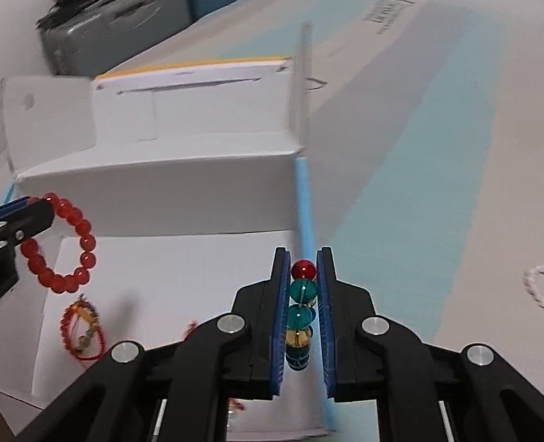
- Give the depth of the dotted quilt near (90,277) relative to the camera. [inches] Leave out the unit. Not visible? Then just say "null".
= null
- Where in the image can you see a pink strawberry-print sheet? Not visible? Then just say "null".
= null
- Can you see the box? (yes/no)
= Yes.
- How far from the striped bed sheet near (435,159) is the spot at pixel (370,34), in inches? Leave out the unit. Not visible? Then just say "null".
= 19.4
